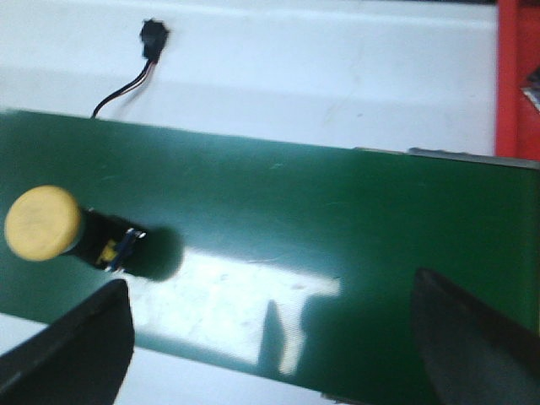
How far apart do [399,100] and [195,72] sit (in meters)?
0.180

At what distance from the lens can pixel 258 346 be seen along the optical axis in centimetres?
24.2

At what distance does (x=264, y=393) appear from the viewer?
30.0 centimetres

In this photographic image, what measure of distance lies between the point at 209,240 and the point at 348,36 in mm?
222

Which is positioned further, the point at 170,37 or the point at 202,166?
the point at 170,37

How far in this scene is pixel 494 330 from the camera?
80 millimetres

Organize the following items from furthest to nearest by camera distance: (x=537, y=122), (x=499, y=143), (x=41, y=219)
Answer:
1. (x=537, y=122)
2. (x=499, y=143)
3. (x=41, y=219)

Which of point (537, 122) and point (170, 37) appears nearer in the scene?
point (537, 122)

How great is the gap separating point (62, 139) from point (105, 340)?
0.785ft

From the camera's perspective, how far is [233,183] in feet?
0.885

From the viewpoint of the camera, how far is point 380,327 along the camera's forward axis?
235 millimetres

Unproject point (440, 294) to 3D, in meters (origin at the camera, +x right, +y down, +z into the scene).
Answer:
(0.040, 0.024, 0.097)

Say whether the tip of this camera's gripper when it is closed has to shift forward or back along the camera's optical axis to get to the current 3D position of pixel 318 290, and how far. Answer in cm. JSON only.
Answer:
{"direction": "forward", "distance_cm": 12.9}

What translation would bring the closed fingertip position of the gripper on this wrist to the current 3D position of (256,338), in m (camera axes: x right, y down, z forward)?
(-0.010, 0.053, 0.127)

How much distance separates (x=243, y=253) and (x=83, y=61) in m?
0.269

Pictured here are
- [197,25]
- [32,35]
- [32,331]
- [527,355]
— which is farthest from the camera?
[32,35]

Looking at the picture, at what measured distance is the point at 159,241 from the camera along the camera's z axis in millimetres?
267

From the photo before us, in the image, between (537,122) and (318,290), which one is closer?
(318,290)

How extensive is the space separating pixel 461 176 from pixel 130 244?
0.203 m

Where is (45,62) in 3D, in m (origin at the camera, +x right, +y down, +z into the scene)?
(-0.215, -0.126, 0.406)

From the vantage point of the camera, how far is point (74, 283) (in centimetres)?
26.8

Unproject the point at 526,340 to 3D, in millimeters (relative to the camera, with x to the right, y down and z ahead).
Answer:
(47, 27, 77)

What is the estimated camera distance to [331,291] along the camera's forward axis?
24.4cm

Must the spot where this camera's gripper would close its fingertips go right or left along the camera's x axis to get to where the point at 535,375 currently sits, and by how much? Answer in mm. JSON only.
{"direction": "right", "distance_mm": 39}

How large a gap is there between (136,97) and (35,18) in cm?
15.2

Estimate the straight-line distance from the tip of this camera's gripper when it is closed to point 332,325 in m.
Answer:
0.135

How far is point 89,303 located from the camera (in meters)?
0.097
